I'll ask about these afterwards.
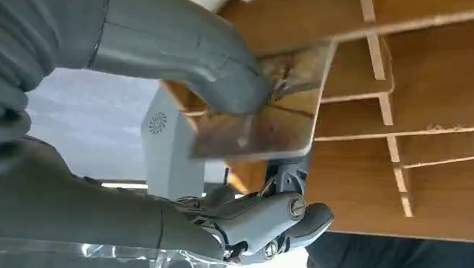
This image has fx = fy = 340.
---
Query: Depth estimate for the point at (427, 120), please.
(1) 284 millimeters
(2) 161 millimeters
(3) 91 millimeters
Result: (2)
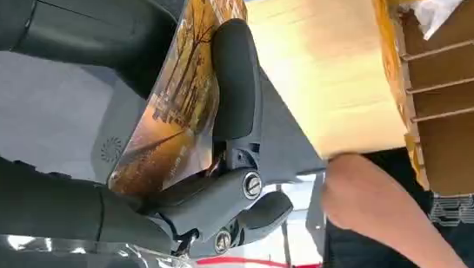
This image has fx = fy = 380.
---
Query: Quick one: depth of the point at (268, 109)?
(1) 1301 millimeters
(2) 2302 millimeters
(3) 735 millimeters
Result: (2)
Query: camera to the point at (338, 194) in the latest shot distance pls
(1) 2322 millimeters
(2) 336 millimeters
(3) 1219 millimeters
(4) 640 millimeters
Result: (4)
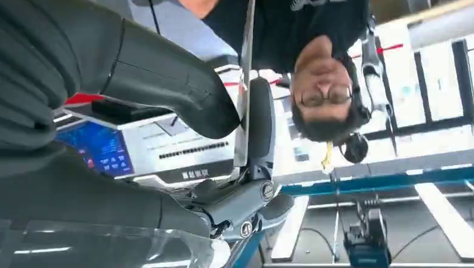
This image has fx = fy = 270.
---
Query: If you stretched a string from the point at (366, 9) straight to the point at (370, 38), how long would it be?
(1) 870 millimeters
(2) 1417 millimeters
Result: (1)
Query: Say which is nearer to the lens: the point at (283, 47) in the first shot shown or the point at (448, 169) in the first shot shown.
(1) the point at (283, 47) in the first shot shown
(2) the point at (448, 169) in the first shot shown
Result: (1)
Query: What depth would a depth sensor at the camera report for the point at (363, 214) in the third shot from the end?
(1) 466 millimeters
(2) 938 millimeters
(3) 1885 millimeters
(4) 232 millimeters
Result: (4)
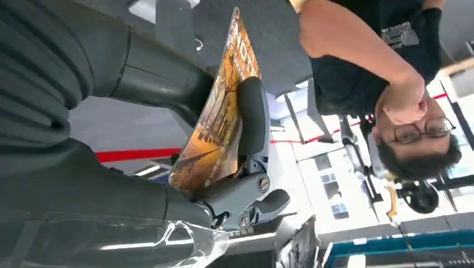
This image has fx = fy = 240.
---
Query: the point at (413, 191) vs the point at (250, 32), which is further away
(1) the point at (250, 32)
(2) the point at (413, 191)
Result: (1)
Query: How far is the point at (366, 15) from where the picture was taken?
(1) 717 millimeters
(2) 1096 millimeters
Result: (1)
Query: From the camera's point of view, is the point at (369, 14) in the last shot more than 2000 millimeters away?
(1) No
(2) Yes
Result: (1)
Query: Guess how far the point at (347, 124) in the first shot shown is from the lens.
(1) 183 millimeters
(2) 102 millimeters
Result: (1)
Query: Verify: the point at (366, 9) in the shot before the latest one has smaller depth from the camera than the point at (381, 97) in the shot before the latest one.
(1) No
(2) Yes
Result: (2)
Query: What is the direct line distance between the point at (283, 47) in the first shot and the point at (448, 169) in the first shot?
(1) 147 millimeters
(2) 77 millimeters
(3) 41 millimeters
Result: (1)
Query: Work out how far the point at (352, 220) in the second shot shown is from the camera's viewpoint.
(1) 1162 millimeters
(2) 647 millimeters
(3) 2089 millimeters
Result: (2)
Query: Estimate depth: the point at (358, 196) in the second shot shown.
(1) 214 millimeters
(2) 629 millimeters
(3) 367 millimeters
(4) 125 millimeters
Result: (2)
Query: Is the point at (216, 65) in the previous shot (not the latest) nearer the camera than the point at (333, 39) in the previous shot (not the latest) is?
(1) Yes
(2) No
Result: (2)
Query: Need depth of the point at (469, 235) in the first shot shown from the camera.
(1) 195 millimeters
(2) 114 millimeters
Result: (1)
